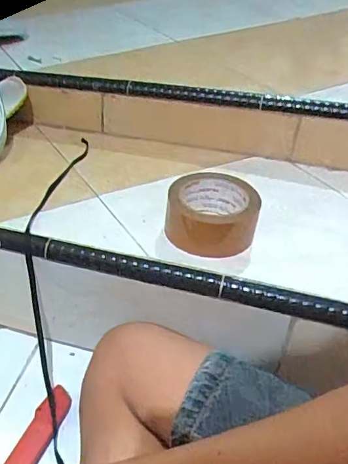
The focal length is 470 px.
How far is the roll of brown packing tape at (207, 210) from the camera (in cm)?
53.2
